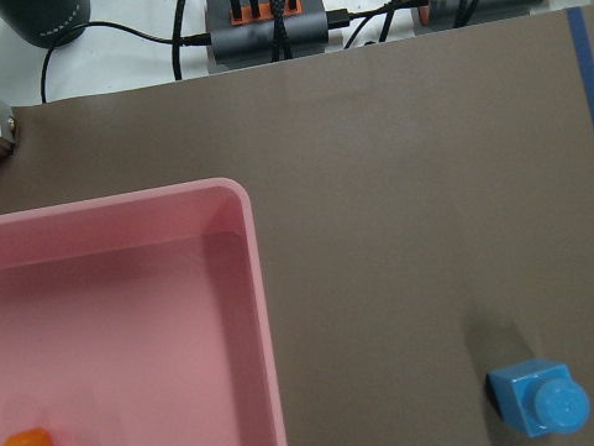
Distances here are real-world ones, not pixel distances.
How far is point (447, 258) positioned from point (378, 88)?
117 mm

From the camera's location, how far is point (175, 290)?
35.1cm

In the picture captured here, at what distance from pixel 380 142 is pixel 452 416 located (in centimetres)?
17.2

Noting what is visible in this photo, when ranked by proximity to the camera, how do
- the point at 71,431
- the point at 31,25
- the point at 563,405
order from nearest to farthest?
the point at 563,405 < the point at 71,431 < the point at 31,25

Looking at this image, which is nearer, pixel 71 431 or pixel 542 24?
pixel 71 431

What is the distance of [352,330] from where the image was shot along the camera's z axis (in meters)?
0.35

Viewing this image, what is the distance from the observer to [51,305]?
0.35 meters

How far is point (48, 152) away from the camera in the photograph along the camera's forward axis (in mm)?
363

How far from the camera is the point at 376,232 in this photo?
36.0cm

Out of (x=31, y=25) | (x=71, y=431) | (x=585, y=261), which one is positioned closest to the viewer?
(x=71, y=431)

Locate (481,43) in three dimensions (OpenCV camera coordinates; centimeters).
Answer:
(11.9, -11.6, 37.9)

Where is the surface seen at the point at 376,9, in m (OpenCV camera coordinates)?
(0.063, -0.172, 0.465)

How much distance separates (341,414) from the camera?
13.53 inches

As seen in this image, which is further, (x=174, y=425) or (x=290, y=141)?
(x=290, y=141)

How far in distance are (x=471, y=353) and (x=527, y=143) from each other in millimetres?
136

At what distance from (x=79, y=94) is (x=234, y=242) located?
22.7 centimetres

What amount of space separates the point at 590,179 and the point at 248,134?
0.22 metres

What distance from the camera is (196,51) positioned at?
486mm

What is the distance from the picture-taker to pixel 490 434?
0.34 metres

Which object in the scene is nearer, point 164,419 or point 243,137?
point 164,419

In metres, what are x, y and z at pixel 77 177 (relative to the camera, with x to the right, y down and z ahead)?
(-0.142, -0.030, 0.362)

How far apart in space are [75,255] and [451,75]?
266 millimetres

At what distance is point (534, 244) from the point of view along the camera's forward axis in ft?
1.18
